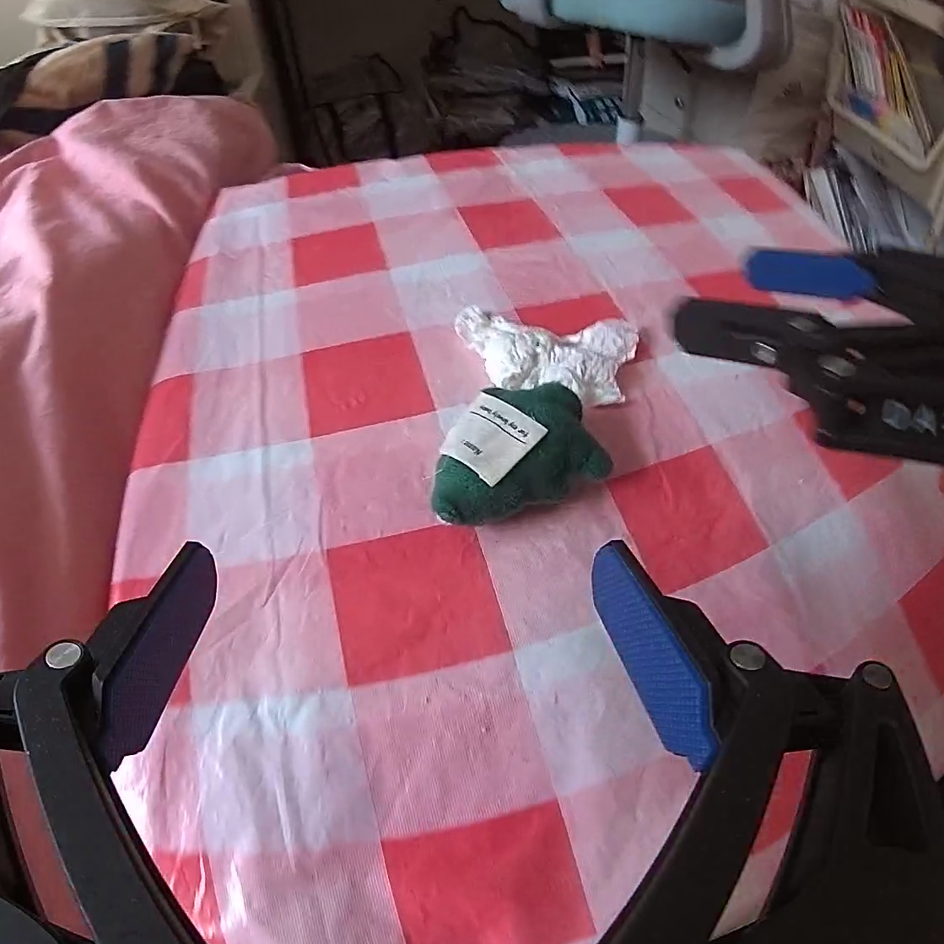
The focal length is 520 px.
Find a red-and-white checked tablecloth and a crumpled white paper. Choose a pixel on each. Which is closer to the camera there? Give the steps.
Red-and-white checked tablecloth: pixel (404, 703), depth ≈ 15.1 cm
Crumpled white paper: pixel (552, 358), depth ≈ 22.7 cm
Depths: 15.1 < 22.7
Answer: red-and-white checked tablecloth
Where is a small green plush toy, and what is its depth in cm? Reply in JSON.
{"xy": [521, 474], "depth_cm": 18.0}
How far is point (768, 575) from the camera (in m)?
0.159
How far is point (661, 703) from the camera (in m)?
0.073
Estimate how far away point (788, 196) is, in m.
0.328
